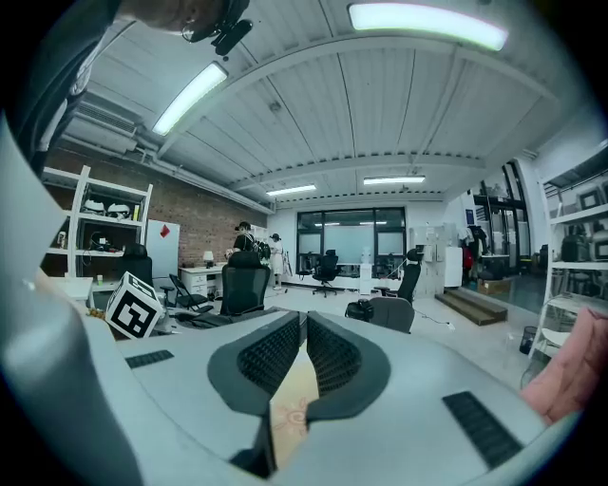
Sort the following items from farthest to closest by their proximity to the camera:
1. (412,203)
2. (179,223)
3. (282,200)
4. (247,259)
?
(282,200)
(412,203)
(179,223)
(247,259)

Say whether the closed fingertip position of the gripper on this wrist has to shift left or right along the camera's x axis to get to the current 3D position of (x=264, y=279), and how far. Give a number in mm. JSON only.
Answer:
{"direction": "left", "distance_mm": 374}

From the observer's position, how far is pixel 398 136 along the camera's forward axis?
1.700 m

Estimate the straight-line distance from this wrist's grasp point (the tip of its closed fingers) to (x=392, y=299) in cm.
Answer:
117.7

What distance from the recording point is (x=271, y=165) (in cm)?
281.1

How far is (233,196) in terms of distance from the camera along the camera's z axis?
11.417 ft

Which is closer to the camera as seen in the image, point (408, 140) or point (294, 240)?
point (408, 140)

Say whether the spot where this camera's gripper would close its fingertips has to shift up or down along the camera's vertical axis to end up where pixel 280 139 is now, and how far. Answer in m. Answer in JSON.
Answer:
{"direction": "up", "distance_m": 1.717}

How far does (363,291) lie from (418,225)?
2594mm

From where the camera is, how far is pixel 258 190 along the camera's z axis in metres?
3.952

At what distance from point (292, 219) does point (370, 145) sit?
3.385m

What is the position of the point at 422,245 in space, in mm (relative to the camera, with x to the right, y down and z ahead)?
(3169, 102, 3158)

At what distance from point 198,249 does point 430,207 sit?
6.451 m

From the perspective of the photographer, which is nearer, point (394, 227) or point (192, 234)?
point (192, 234)

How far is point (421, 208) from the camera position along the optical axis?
3.604 meters

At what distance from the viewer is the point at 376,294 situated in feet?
11.805

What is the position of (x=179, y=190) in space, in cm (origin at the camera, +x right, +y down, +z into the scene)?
(-259.3, -108.3, 240.4)

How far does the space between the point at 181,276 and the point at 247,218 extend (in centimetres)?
256.3

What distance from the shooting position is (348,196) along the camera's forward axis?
4.319 metres

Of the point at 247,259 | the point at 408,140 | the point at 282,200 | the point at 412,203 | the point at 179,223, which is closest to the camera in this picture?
the point at 247,259

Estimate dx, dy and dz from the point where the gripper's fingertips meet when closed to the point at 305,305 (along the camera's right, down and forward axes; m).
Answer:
(0.082, 1.355, 2.920)

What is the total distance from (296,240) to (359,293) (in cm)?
262.5

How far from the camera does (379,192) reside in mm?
3881

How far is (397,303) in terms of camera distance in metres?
0.945

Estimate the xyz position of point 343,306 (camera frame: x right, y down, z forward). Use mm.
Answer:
(910, 1425, 2954)

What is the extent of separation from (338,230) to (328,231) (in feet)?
1.158

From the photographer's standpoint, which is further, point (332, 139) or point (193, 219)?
point (193, 219)
